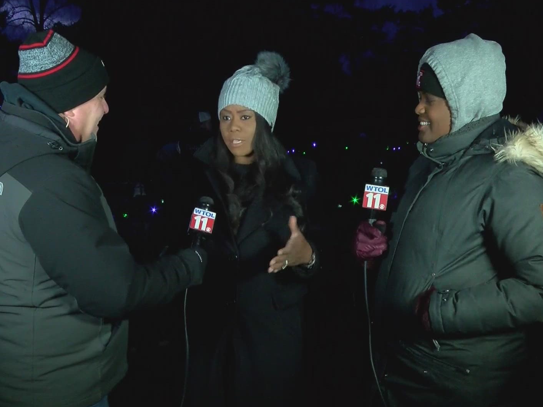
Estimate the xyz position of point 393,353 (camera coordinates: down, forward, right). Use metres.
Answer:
(0.73, 2.29, 0.59)

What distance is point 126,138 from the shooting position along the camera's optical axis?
1055 centimetres

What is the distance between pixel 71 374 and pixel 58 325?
0.72ft

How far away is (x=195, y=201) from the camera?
2.87 meters

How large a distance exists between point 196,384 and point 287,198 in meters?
1.23

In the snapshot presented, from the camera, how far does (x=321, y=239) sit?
2957 mm

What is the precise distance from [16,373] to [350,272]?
2553mm

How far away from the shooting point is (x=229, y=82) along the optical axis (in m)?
3.15

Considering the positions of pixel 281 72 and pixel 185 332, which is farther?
pixel 281 72

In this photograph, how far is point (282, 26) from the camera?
934cm

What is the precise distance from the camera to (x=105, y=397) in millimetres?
2041

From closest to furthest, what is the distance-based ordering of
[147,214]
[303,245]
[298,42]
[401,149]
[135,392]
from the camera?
1. [303,245]
2. [135,392]
3. [147,214]
4. [401,149]
5. [298,42]

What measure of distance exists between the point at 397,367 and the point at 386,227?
0.69 m

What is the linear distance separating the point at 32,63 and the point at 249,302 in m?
1.66

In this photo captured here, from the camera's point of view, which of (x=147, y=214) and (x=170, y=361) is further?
(x=147, y=214)

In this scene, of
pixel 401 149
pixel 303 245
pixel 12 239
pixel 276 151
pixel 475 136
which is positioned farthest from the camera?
pixel 401 149

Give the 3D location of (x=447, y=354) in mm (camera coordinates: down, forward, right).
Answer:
(656, 2059, 763)

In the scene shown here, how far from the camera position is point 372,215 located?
2.40 m

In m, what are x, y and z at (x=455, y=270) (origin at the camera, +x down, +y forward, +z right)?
(0.28, 2.02, 0.78)

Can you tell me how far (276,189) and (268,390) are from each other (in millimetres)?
1191

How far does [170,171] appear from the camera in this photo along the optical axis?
3.10m

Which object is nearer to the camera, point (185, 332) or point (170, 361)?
point (185, 332)

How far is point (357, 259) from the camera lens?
2.56 meters
